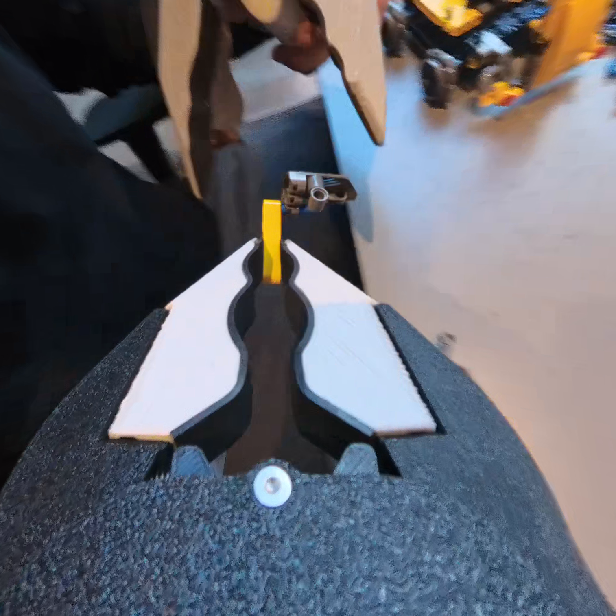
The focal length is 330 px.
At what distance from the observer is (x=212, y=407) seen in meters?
0.068

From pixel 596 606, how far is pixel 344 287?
0.076 metres

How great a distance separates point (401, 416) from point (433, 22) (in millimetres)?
348

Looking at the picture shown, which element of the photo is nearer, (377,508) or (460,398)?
(377,508)

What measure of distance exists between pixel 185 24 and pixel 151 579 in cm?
19.5

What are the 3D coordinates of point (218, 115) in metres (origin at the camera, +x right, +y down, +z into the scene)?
(-0.050, -0.107, 0.167)

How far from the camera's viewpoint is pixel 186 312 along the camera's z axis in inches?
3.58

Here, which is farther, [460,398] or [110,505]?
[460,398]

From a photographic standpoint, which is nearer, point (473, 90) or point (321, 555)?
point (321, 555)

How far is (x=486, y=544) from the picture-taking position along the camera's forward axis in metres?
0.052

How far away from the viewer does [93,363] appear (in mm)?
255

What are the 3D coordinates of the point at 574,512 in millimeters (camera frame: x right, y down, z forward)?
(137, 105, 199)

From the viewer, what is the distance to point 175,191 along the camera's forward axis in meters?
0.385

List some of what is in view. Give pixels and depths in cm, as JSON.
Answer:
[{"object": "small grey assembly", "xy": [316, 192], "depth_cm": 13.9}, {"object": "yellow beam", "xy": [271, 245], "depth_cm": 14.4}]

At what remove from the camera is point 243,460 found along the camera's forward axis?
320mm

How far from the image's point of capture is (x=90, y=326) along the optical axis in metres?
0.254

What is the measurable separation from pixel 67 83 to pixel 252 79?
243 millimetres

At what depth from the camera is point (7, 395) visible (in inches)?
8.52
